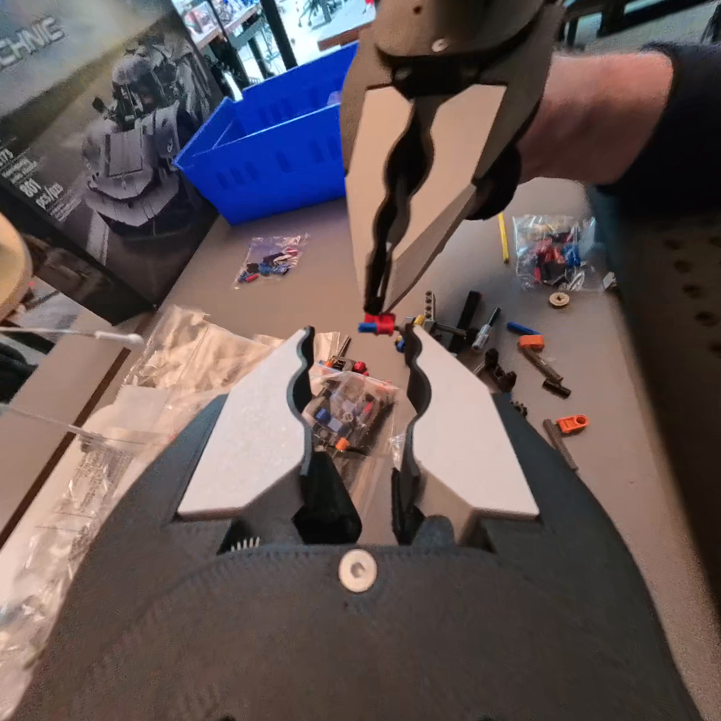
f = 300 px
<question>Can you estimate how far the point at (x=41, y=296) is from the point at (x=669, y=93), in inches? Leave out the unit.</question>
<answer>139.6</answer>
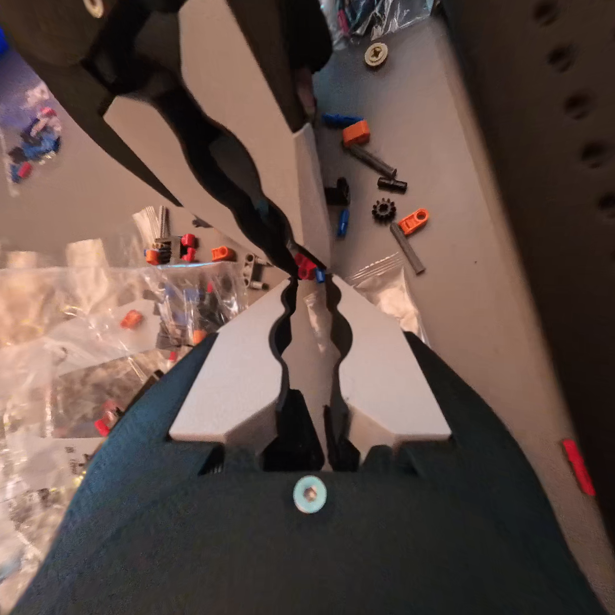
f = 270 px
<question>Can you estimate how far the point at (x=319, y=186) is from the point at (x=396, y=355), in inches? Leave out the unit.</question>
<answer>2.9</answer>
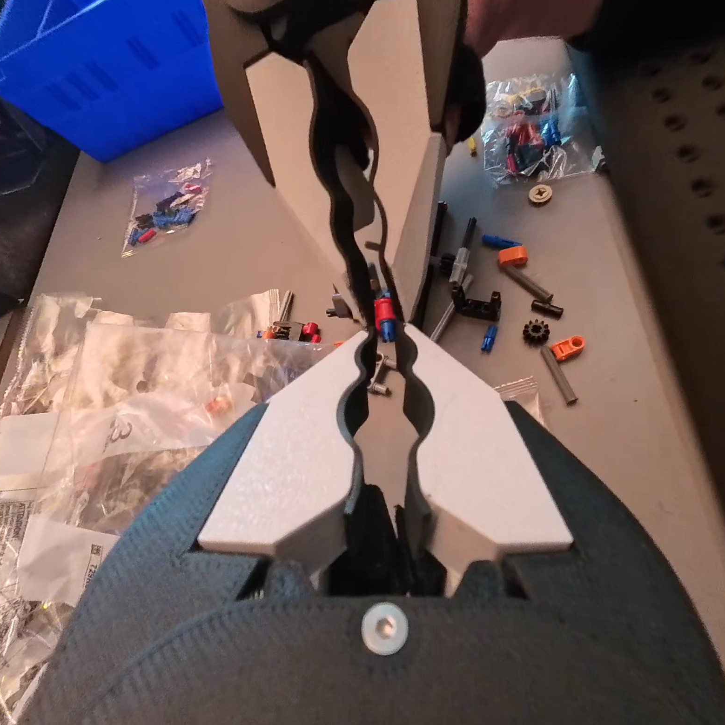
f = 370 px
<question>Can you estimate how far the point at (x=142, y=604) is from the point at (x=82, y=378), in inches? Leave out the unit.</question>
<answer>10.4</answer>
